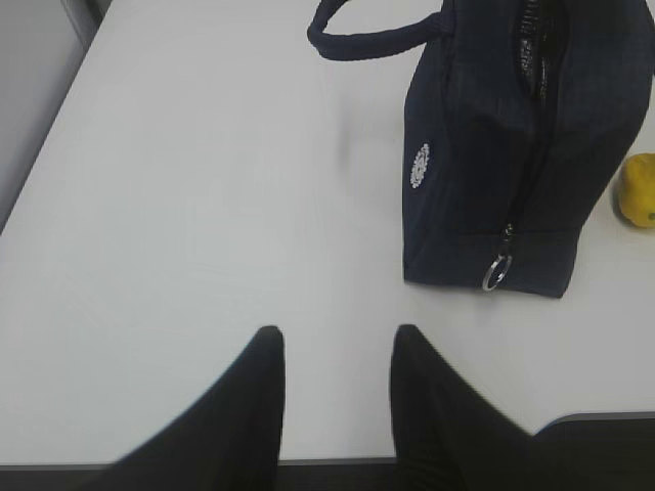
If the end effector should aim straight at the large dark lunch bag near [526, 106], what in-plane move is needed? 10.9 cm right and 3.7 cm up, then it's aligned.
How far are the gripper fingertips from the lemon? About 40.9 cm straight-line.
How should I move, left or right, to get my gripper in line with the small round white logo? Confirmed: right.
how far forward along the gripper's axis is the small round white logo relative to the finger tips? 29.0 cm in the pointing direction.
